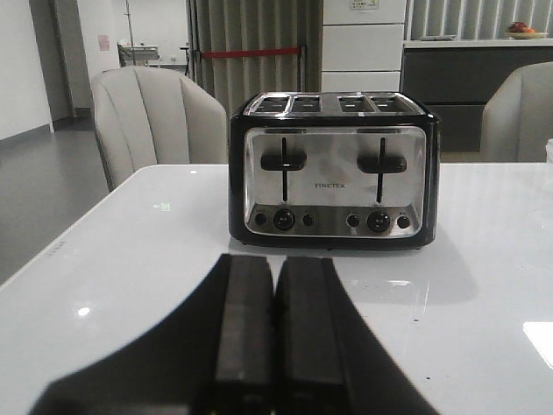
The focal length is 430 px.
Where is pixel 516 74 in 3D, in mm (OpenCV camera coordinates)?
(884, -490, 1576)

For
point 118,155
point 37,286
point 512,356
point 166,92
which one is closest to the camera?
point 512,356

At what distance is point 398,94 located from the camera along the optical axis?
0.641m

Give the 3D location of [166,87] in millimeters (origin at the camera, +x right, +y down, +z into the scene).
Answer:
(-405, -443, 1578)

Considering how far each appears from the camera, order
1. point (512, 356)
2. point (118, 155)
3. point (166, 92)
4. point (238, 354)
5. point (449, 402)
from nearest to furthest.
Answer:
point (238, 354)
point (449, 402)
point (512, 356)
point (118, 155)
point (166, 92)

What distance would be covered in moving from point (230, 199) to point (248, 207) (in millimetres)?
28

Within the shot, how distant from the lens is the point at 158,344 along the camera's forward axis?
77 mm

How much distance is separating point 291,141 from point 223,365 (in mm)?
441

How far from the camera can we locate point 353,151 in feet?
1.642

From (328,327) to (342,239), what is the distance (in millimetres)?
448

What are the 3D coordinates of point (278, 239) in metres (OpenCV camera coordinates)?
(0.002, 0.040, 0.541)

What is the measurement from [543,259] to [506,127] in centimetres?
122.8

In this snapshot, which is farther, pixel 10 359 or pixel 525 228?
pixel 525 228

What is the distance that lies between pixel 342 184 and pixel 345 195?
0.015 meters

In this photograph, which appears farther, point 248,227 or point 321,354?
point 248,227

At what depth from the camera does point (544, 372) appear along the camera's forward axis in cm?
35.6

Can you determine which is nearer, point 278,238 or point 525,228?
point 278,238

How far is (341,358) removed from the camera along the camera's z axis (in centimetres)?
7.8

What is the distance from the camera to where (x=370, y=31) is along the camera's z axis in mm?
3161

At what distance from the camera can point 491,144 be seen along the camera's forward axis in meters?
1.586

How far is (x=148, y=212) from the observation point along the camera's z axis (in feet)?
2.261

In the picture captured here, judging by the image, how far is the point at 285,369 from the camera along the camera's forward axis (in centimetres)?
7.5

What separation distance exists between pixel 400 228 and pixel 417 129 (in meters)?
0.121
